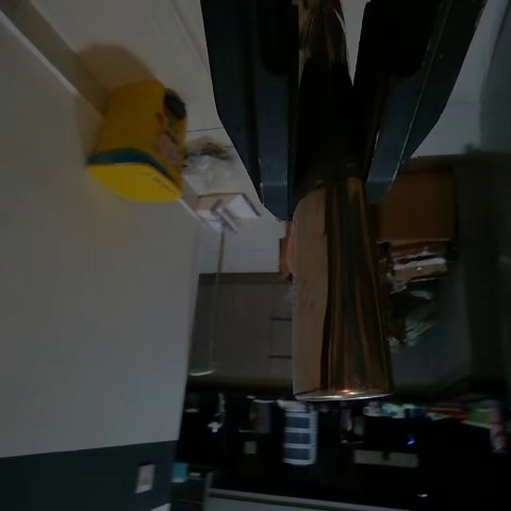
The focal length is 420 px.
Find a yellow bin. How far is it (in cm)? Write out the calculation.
Pixel: (137, 159)
Edge pixels: (99, 138), (184, 143)
Size in the image = √((184 − 99)² + (143 − 138)²) = 85 px
True size ≈ 20.3 cm
Distance = focal length × true size / size in the image = 420 × 20.3 / 85 = 100.3 cm
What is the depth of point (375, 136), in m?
0.074
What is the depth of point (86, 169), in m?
0.995
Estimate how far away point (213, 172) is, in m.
1.244
